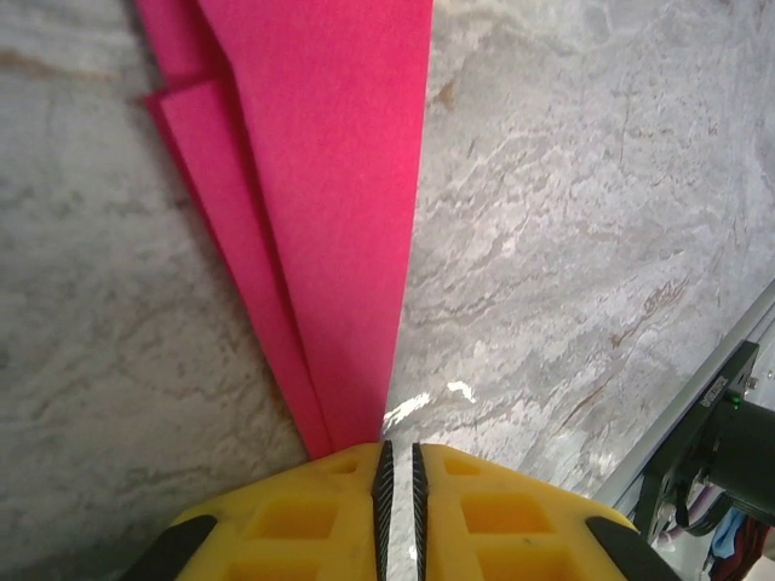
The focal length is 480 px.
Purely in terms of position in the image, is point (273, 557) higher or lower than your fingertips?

Lower

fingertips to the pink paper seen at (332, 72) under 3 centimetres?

Nope

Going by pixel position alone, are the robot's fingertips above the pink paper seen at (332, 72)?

Nope

